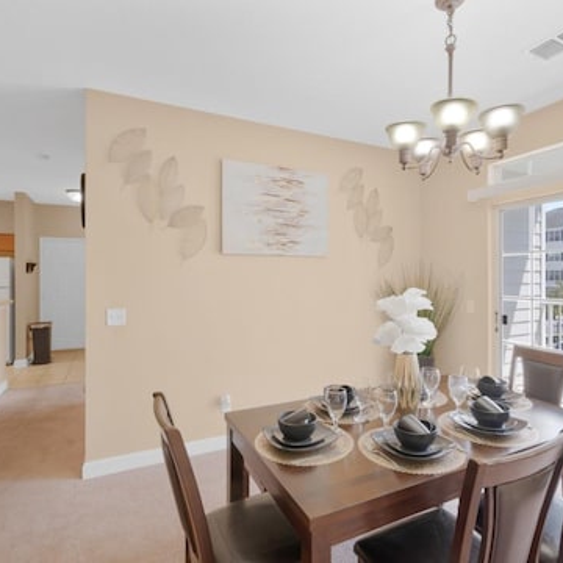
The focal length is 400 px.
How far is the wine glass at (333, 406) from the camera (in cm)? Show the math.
Edges: (334, 384), (334, 429)
Actual size ≈ 18.4 cm
Size in pixels = 429 − 384 = 45 px
Depth = focal length × actual size ÷ size in pixels = 400 × 18.4 ÷ 45 = 163.6 cm
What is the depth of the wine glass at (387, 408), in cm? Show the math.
Edges: (381, 385), (389, 425)
Actual size ≈ 20.0 cm
Size in pixels = √((389 − 381)² + (425 − 385)²) = 41 px
Depth = focal length × actual size ÷ size in pixels = 400 × 20.0 ÷ 41 = 195.1 cm
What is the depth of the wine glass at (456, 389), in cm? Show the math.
Edges: (456, 374), (459, 409)
Actual size ≈ 16.6 cm
Size in pixels = √((459 − 456)² + (409 − 374)²) = 35 px
Depth = focal length × actual size ÷ size in pixels = 400 × 16.6 ÷ 35 = 189.7 cm
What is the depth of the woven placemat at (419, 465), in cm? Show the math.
Edges: (357, 444), (467, 462)
Actual size ≈ 38.7 cm
Size in pixels = √((467 − 357)² + (462 − 444)²) = 111 px
Depth = focal length × actual size ÷ size in pixels = 400 × 38.7 ÷ 111 = 139.5 cm
